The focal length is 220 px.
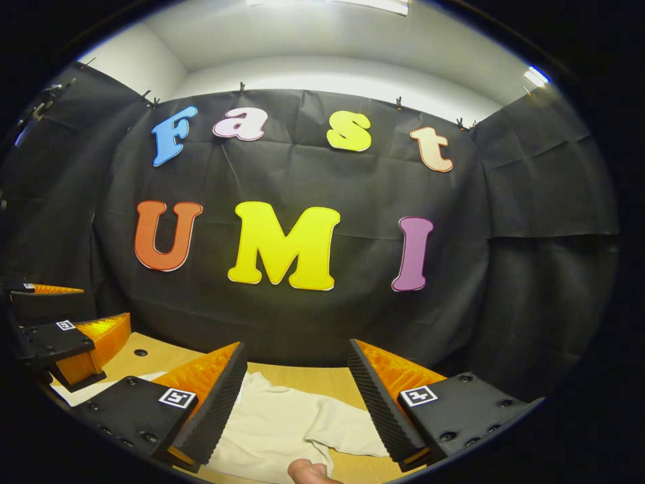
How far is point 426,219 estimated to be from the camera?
2.660 feet

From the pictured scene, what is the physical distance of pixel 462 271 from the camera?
0.826 m

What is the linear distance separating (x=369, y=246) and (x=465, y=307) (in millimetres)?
620

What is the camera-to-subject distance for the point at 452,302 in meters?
0.810

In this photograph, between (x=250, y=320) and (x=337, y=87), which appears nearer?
(x=250, y=320)

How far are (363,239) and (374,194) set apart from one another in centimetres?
20.7

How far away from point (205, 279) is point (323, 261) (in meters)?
0.426

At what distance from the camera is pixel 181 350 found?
0.587 metres

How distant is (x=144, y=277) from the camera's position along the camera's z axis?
596 millimetres

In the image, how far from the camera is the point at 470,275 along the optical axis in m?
0.829

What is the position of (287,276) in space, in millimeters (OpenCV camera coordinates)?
(-119, 134, 713)

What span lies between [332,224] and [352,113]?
63.4 cm

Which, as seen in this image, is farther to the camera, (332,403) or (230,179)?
(230,179)

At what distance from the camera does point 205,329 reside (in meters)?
0.646

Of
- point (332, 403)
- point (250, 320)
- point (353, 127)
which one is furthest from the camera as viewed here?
point (353, 127)

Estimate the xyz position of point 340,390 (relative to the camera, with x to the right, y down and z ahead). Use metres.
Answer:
(0.077, 0.555, 0.550)

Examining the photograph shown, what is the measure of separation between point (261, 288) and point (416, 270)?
594 mm

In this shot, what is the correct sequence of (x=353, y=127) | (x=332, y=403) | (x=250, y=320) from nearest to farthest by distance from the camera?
(x=332, y=403)
(x=250, y=320)
(x=353, y=127)

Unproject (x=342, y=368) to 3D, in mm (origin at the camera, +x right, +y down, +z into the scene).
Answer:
(98, 571, 721)

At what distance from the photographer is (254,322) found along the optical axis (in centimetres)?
68.4

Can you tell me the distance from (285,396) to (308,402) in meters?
0.073

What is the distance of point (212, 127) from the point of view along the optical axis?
0.696m
